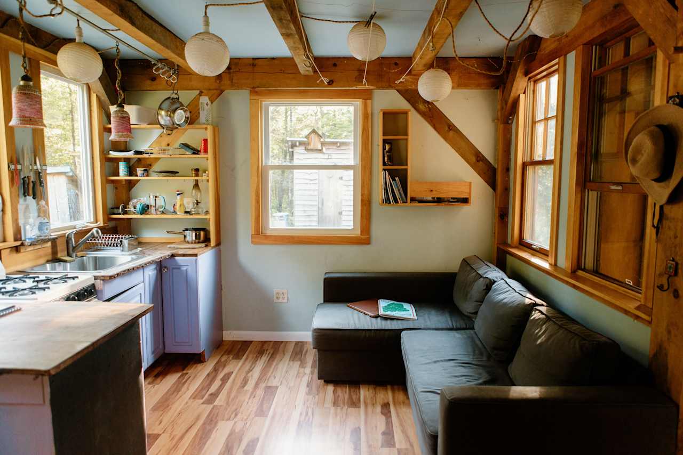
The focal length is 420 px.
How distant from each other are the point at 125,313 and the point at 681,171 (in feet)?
7.44

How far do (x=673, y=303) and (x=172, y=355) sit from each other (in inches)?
133

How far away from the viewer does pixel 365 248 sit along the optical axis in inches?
149

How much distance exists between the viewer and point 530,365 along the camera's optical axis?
80.0 inches

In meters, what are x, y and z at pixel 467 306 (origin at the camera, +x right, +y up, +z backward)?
(0.92, -0.58, -3.08)

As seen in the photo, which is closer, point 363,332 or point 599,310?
point 599,310

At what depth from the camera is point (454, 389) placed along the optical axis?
172 cm

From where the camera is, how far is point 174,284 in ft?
10.8

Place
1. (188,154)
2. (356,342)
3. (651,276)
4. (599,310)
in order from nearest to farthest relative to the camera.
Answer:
(651,276) < (599,310) < (356,342) < (188,154)

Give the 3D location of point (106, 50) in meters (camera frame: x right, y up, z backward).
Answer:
(-1.75, 1.32, -3.13)

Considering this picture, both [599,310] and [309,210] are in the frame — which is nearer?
[599,310]

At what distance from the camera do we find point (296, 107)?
377 cm

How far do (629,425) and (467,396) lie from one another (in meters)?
0.62

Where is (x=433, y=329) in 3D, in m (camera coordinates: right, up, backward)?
(0.64, -0.72, -2.94)

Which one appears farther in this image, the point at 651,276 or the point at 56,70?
the point at 56,70

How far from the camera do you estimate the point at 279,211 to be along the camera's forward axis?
12.6ft

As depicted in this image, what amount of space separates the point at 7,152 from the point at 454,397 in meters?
2.88

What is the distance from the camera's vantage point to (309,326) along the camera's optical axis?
3.86 meters

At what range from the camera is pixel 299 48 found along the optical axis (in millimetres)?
2807

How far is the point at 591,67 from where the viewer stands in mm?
2375

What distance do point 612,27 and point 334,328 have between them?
2394 mm

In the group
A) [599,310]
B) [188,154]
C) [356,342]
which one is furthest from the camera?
[188,154]

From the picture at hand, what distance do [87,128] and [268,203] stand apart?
1.57 metres
